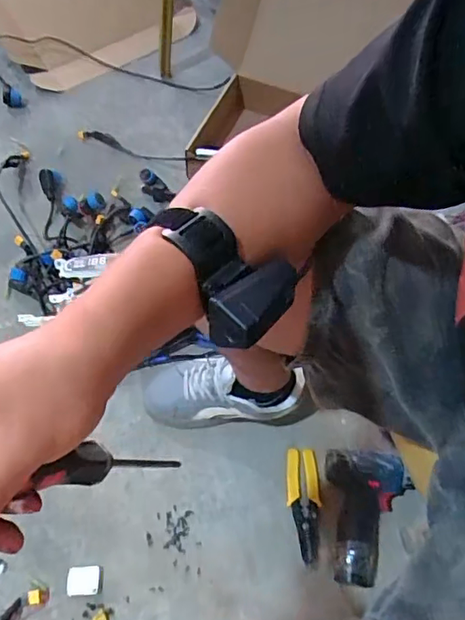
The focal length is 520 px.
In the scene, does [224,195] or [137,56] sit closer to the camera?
[224,195]

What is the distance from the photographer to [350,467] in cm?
78.6

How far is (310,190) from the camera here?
36.3 centimetres

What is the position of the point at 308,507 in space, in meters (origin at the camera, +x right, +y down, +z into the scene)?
(0.116, 0.300, 0.789)

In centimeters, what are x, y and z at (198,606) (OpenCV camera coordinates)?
(-4.7, 40.4, 70.8)

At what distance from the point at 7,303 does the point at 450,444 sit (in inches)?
30.40

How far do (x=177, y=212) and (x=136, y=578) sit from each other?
0.623 metres

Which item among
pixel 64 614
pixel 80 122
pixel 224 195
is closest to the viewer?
pixel 224 195

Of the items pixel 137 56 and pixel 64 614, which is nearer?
pixel 64 614

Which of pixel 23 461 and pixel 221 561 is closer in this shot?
pixel 23 461

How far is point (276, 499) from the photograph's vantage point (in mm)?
799

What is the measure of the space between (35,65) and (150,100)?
35.5 cm

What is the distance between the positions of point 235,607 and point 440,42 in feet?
2.331

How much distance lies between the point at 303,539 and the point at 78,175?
0.824 metres

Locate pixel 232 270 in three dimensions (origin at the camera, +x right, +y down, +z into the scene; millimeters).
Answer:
(0, -24, 322)

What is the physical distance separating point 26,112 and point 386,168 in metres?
1.079

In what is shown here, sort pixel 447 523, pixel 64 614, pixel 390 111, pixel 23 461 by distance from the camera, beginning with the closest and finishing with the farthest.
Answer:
1. pixel 23 461
2. pixel 390 111
3. pixel 447 523
4. pixel 64 614

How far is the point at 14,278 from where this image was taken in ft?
2.990

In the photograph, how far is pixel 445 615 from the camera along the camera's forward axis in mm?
343

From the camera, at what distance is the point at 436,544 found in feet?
1.435

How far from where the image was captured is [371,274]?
0.430 m

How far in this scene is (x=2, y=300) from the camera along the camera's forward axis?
0.939m

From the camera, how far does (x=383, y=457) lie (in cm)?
80.1
